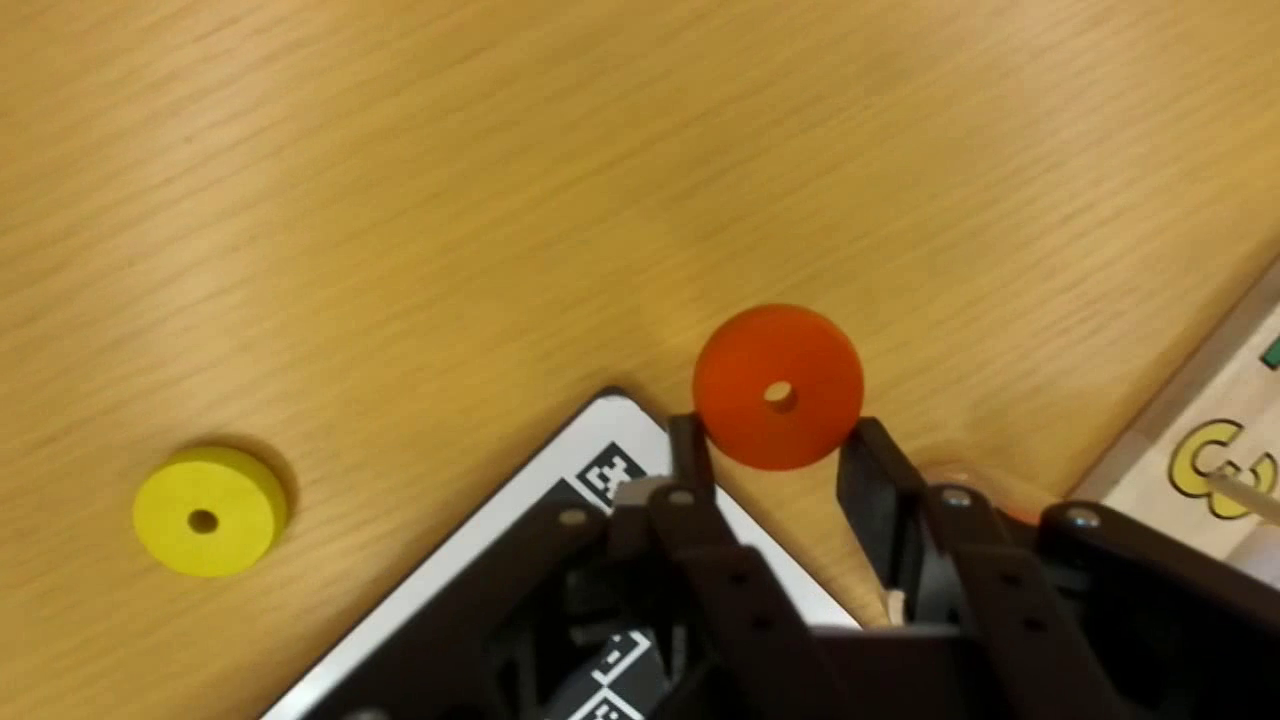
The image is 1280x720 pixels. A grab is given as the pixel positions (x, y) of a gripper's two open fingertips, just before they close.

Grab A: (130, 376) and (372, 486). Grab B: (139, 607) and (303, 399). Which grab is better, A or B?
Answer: B

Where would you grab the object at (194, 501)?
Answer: [[124, 441], [307, 564]]

